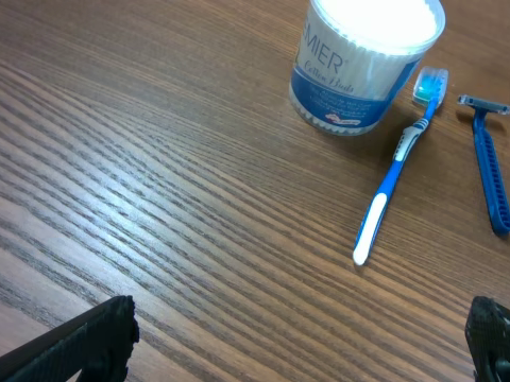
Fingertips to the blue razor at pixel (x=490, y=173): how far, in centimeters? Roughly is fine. 21 centimeters.
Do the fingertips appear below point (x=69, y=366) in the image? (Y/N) N.
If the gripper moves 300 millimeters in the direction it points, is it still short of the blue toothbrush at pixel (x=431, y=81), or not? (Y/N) N.
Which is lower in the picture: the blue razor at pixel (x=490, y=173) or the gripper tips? The gripper tips.
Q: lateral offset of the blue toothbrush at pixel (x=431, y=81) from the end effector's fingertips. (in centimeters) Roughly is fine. 11 centimeters right.
